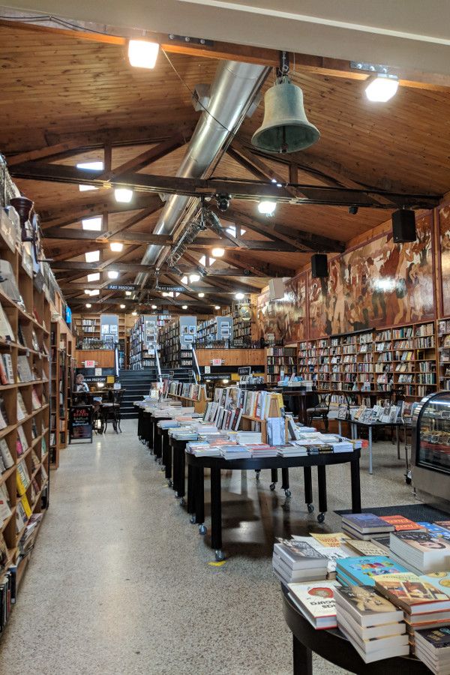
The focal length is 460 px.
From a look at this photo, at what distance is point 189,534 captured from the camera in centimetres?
393

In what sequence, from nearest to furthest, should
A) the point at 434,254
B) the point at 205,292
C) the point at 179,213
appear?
the point at 434,254 < the point at 179,213 < the point at 205,292

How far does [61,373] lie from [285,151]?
631 centimetres

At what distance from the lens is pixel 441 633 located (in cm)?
114

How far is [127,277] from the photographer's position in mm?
21312

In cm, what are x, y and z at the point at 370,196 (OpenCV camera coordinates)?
(269, -260, 851)

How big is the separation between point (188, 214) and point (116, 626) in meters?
8.64

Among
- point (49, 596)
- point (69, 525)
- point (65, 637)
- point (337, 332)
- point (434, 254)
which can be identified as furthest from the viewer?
point (337, 332)

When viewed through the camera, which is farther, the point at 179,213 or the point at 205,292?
the point at 205,292

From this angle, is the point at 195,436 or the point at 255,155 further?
the point at 255,155

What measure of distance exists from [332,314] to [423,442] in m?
8.36

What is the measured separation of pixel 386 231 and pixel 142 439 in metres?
7.11

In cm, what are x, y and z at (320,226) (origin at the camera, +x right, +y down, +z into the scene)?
(250, -291, 1205)

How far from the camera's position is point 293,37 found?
1.29m

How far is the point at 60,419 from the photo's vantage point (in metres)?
8.77

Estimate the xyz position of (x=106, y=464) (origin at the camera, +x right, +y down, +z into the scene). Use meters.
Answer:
(-1.87, 2.00, 7.26)

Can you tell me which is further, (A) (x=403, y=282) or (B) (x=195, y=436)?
(A) (x=403, y=282)

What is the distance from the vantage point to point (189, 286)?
19.8 metres

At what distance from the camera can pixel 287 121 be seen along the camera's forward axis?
3.43 m

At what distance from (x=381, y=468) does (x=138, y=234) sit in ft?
26.2

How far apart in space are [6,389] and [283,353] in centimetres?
1335

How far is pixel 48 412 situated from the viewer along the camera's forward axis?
490 cm

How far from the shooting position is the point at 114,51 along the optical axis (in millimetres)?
5637
